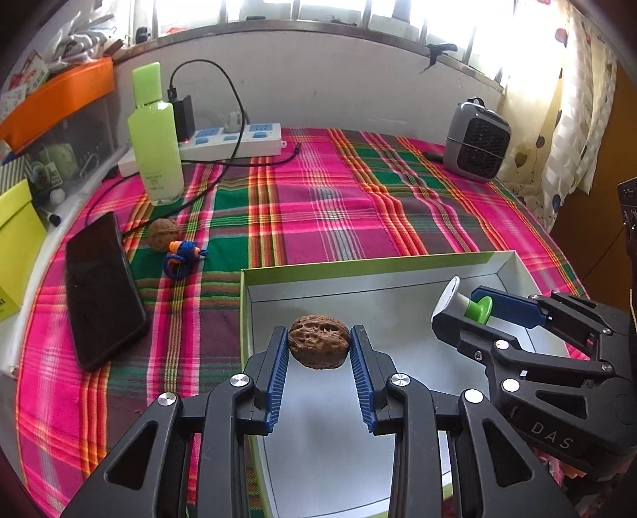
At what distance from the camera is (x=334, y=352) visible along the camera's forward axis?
10.6 centimetres

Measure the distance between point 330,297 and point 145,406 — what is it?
149mm

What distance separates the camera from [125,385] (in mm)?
112

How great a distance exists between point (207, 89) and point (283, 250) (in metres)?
0.414

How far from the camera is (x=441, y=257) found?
0.163 meters

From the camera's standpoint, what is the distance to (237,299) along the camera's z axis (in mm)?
163

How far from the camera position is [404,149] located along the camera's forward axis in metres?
0.382

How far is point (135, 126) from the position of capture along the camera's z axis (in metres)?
0.150

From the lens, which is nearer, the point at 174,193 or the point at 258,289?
the point at 258,289

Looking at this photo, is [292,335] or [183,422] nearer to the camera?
[183,422]

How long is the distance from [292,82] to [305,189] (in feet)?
1.025

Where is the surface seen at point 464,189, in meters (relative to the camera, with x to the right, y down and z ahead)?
(0.230, -0.127, 0.320)

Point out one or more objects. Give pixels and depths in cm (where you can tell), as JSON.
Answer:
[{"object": "small grey fan heater", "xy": [478, 140], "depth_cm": 28.9}, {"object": "black smartphone", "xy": [102, 289]}, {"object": "white power strip", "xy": [232, 138], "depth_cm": 28.5}, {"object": "small blue-and-orange cord trinket", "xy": [181, 257]}, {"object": "pale green plastic bottle", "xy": [155, 136], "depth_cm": 16.9}]

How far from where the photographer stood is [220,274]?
0.174 metres

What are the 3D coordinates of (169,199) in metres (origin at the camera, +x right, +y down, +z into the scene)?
(-0.161, -0.078, 0.222)

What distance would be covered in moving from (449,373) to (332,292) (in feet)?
0.337

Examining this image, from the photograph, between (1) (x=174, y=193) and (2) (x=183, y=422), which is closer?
(2) (x=183, y=422)

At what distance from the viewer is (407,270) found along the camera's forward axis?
0.547 ft
